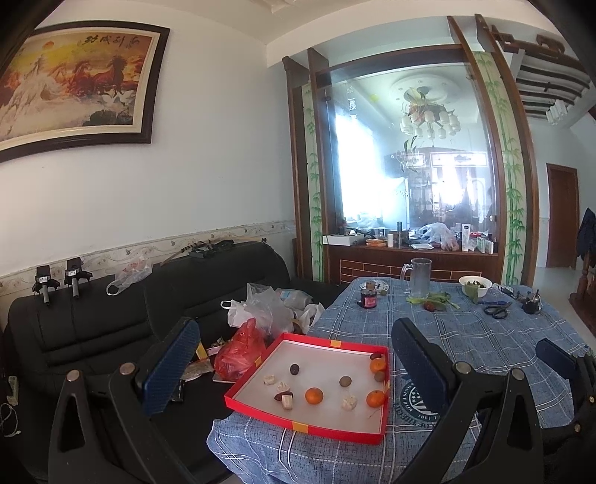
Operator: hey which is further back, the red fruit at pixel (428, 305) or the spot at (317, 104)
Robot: The spot at (317, 104).
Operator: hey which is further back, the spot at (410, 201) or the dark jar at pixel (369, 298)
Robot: The spot at (410, 201).
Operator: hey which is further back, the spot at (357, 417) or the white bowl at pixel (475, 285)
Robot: The white bowl at pixel (475, 285).
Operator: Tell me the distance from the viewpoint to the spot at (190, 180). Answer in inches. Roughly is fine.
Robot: About 51 inches from the camera.
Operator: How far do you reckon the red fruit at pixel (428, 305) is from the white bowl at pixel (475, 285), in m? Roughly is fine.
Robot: Best guess: 0.27 meters.
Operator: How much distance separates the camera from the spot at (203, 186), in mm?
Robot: Roughly 1374 millimeters.
